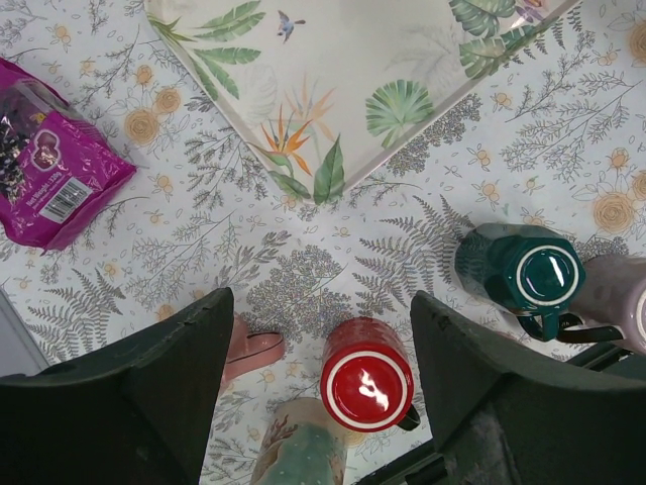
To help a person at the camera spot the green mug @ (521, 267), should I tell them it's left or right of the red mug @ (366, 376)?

right

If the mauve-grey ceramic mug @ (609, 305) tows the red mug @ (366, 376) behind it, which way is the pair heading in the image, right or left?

right

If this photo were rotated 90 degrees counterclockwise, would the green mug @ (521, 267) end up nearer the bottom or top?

top

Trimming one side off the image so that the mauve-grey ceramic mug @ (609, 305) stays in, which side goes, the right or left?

left

